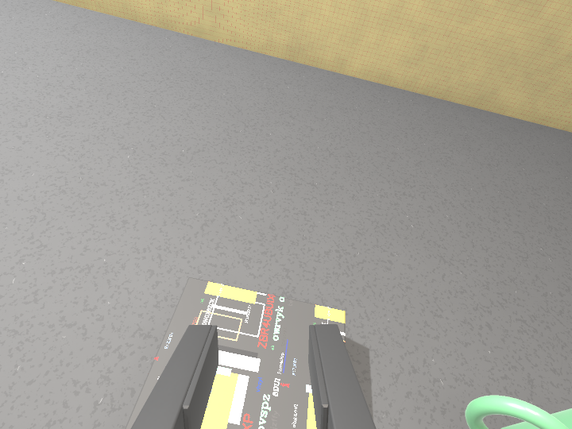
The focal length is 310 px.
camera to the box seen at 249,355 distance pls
approx. 200mm
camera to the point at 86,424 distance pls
approx. 189mm
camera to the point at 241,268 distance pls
approx. 286mm
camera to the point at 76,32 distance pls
approx. 574mm
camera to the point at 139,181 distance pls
approx. 339mm
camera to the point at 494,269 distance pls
approx. 345mm
